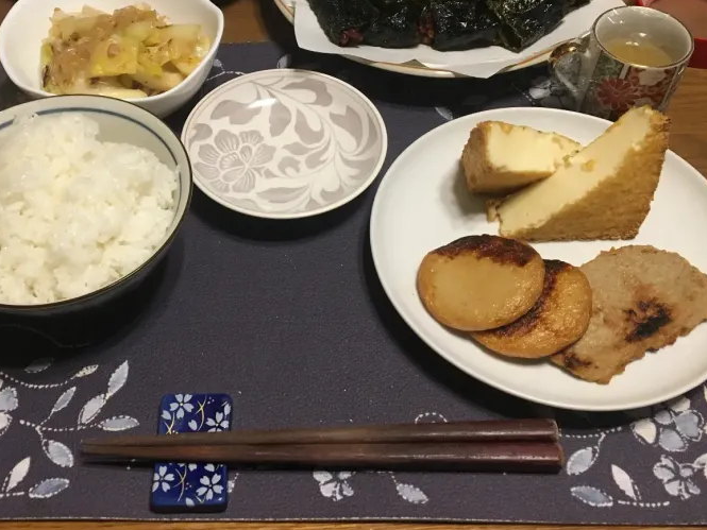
Operator: What size is the wooden chopstick seen at <353, 454> along its longest edge? A rough figure will do.
Robot: 8 inches
Operator: If I'm looking through this camera, how far away is the wooden chopstick seen at <353, 454>? A rough figure will do.
Robot: 15 inches
